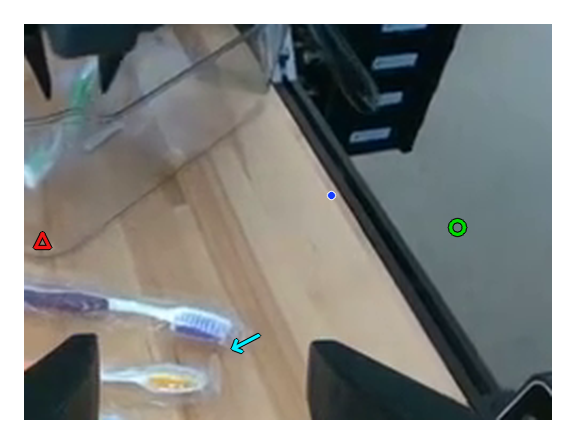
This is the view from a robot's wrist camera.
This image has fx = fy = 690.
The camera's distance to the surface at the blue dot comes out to 0.450 m.
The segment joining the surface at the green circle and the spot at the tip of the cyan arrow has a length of 1.411 m.
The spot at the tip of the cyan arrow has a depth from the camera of 0.355 m.
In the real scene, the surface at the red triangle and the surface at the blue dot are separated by 0.184 m, point to point.
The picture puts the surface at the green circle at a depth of 1.706 m.
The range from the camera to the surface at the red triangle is 0.360 m.
